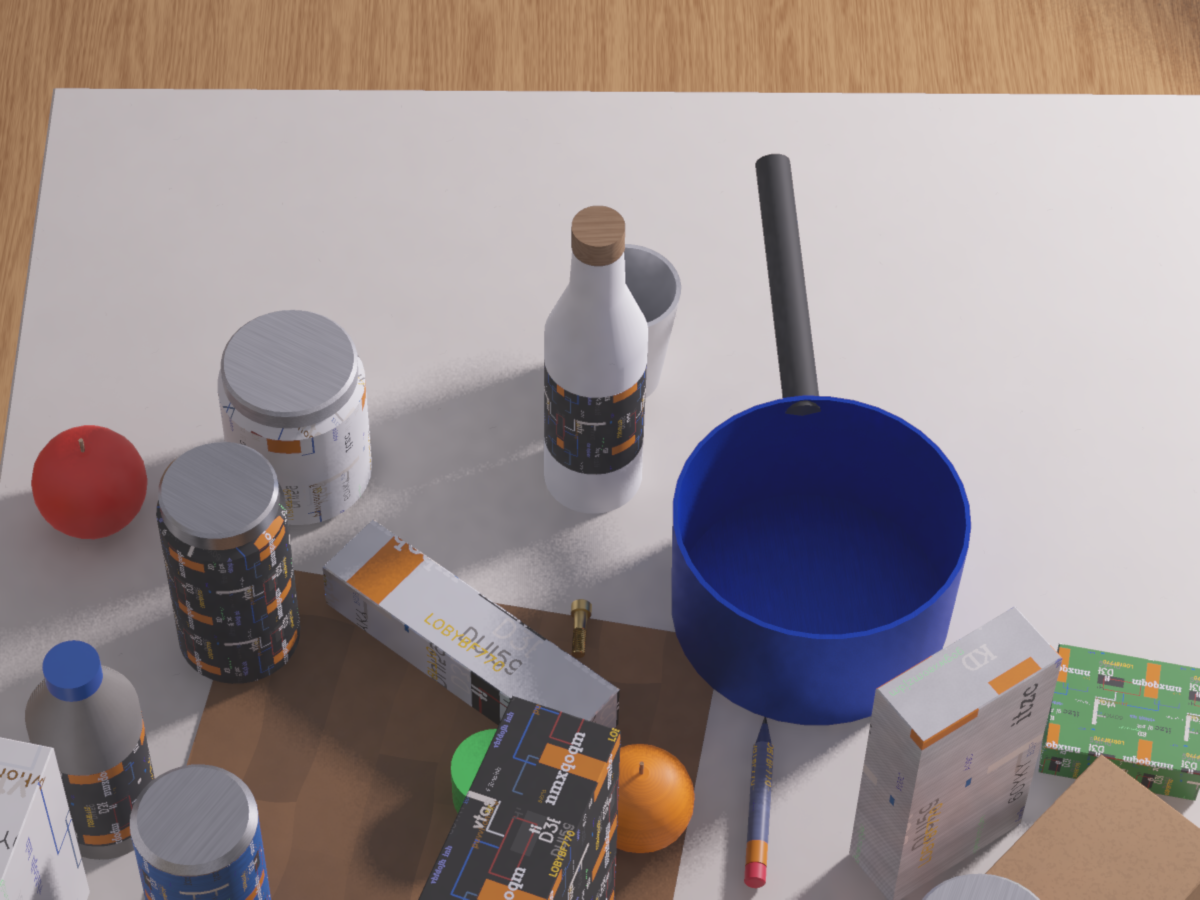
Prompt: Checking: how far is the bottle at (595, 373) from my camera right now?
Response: roughly 1.72 m

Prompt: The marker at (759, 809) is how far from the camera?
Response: roughly 1.69 m

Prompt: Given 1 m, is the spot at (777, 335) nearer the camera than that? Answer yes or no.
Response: no

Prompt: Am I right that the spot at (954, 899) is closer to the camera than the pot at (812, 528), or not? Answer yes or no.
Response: yes

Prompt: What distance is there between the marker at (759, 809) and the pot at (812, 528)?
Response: roughly 0.20 m

